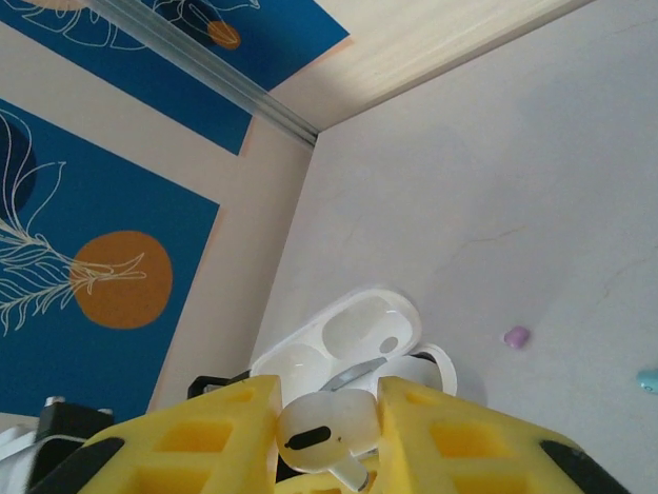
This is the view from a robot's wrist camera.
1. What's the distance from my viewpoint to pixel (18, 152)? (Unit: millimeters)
597 mm
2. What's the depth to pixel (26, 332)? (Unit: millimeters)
586 mm
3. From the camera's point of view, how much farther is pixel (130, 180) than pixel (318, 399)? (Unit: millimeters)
605 mm
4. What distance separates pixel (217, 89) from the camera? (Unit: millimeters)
802 mm
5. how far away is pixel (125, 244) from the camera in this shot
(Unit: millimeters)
679 mm
